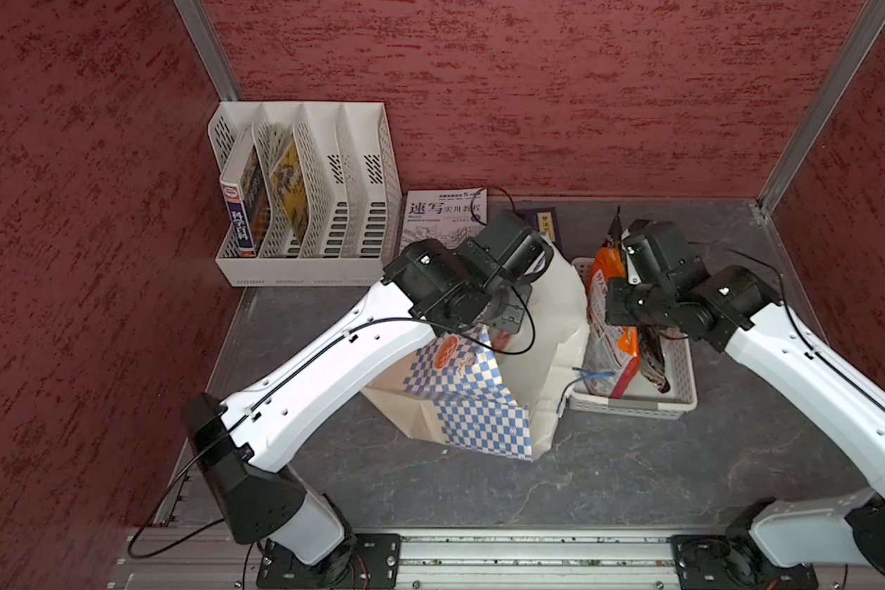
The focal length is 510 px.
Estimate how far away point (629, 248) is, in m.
0.604
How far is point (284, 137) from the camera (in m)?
1.022
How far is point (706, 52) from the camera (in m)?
0.975
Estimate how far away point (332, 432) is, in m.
0.880
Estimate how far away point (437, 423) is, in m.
0.800
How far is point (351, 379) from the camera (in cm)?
43.7
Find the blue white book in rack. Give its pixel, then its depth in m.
(243, 179), 0.937 m
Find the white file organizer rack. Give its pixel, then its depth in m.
(286, 166), 0.998 m
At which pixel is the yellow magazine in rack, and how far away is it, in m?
(286, 177), 1.009 m
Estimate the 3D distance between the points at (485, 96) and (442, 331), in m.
0.686
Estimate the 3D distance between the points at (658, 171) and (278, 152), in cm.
83.3
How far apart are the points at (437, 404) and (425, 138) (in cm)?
60.1
